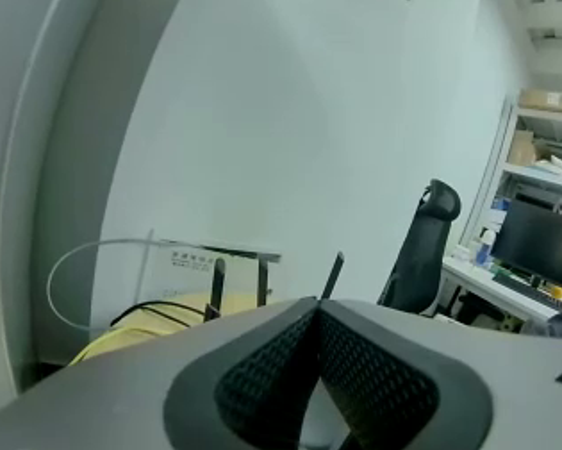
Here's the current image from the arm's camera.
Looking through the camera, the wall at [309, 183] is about six hundred fifty-four millimetres away.
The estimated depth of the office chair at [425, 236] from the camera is one thousand one hundred fifty-seven millimetres.
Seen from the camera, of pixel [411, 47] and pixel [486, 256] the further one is pixel [486, 256].
